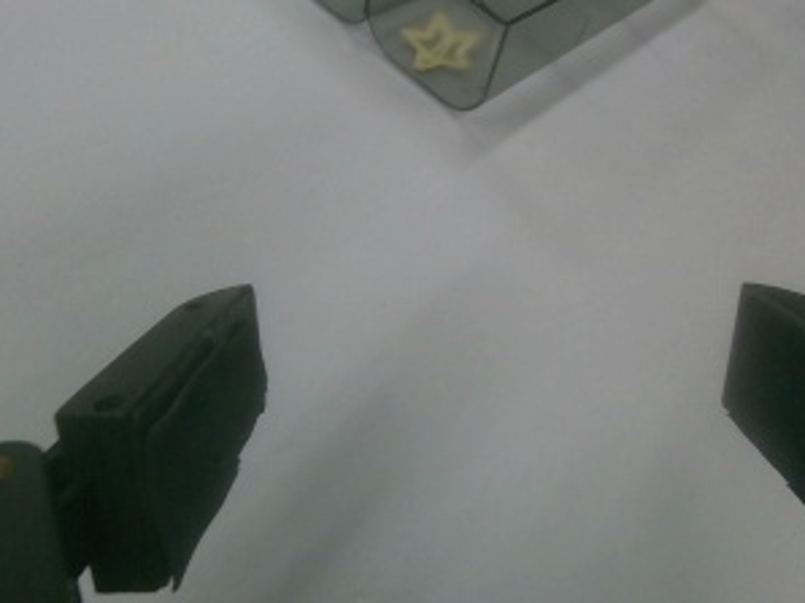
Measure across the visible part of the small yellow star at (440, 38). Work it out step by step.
Physical size ≈ 1.8 cm
Edge pixels: (440, 12), (440, 66)
Size in the image = 66 - 12 = 54 px
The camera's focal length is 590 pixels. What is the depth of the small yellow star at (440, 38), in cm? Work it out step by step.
Depth = focal length * physical size / size in the image = 590 * 1.8 / 54 = 19.7 cm
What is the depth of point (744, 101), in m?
0.262
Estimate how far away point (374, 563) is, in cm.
13.6
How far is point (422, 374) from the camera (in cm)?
16.3
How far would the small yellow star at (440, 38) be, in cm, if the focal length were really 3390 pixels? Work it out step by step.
Depth = focal length * physical size / size in the image = 3390 * 1.8 / 54 = 113.0 cm
